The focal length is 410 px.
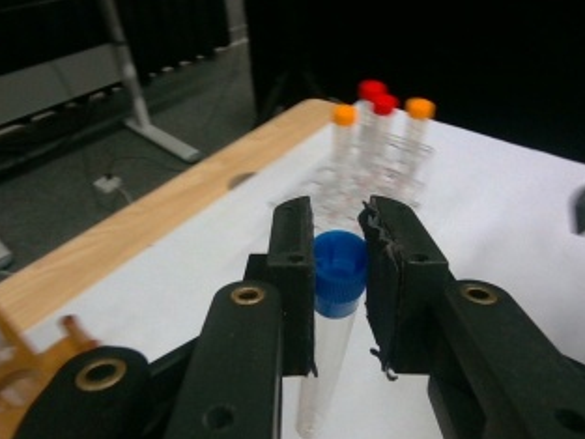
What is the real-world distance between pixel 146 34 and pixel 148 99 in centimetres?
36.0

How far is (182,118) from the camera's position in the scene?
1.940 metres

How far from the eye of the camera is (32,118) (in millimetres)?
1904

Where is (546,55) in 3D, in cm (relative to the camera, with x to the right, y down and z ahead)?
(54.5, -35.3, 85.3)

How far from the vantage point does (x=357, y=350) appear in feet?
1.015

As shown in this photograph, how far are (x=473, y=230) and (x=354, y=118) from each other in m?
0.172

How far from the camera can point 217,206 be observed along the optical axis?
447 millimetres

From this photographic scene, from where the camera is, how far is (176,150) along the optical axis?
166.0 cm

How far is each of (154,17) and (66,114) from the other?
2.238 feet

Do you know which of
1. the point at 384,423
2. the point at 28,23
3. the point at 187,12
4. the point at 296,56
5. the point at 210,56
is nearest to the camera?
the point at 384,423

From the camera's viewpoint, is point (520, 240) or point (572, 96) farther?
point (572, 96)

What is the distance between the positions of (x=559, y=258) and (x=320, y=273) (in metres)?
0.373

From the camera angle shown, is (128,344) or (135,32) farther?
(135,32)

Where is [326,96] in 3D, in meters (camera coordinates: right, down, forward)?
(0.129, -0.472, 1.552)

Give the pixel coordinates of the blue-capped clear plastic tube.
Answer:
[333, 324]

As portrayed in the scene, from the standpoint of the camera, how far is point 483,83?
1.000 m

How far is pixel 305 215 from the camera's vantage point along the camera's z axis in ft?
0.306

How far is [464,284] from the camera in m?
0.072
